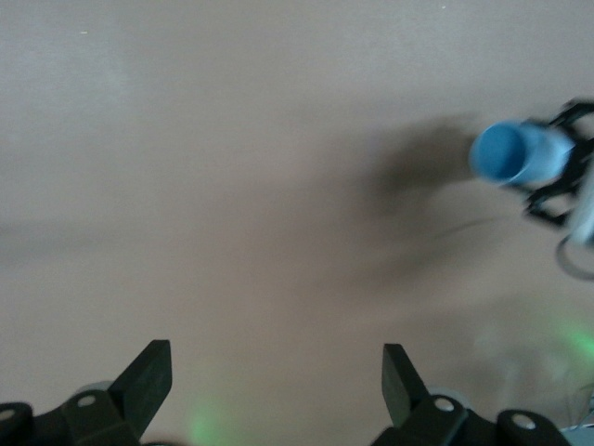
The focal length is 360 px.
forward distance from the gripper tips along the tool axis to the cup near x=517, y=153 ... 0.275 metres
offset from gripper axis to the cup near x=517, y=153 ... Right 0.270 metres, then up 0.126 metres
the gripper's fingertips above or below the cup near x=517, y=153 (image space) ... Below
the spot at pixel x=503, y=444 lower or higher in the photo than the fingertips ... Lower
